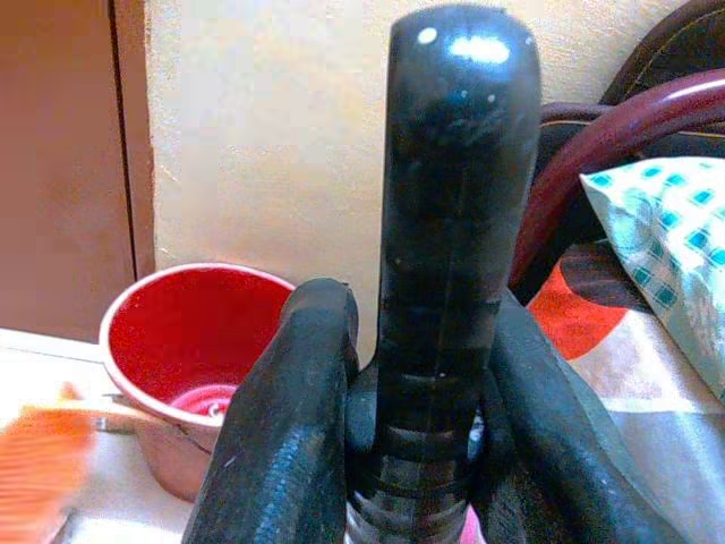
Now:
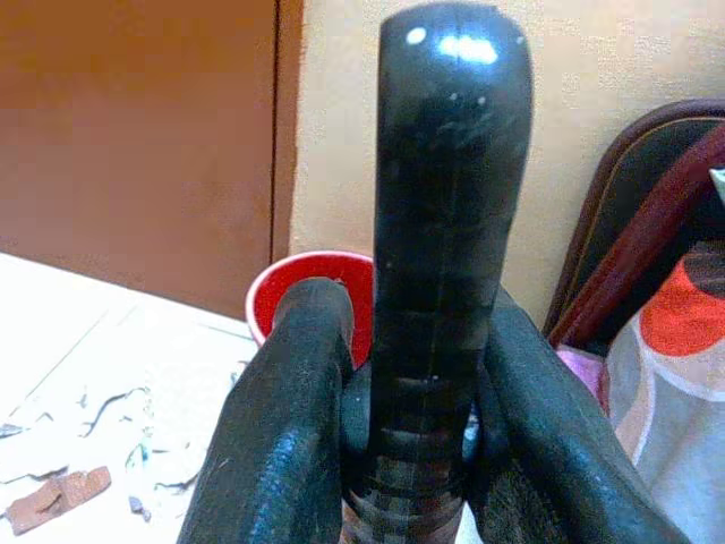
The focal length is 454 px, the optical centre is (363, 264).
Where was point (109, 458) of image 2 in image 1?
out of view
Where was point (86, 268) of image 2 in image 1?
out of view
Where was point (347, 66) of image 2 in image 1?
[203, 54]
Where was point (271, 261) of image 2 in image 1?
[135, 275]
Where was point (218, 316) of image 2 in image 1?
[74, 343]
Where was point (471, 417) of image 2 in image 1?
on the gripper
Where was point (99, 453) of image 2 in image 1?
out of view
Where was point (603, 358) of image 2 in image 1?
hidden
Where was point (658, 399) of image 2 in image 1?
hidden
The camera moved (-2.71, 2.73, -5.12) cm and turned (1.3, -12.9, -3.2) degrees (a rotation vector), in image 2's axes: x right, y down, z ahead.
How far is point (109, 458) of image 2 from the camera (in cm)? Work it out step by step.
In image 1: out of view, so can't triangulate
Depth ≈ 70.9 cm
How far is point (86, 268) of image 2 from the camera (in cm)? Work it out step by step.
In image 1: out of view, so can't triangulate
Depth ≈ 95.0 cm
